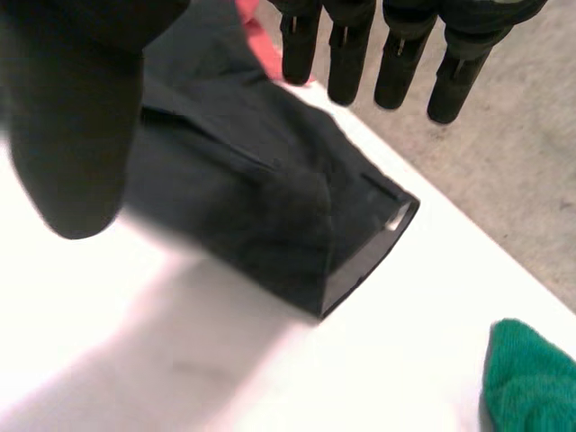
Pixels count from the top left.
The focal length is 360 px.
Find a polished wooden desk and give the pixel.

Not in frame

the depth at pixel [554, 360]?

33.2 centimetres

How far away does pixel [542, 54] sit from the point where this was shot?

45.7 centimetres

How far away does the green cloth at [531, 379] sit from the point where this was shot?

29.8 centimetres

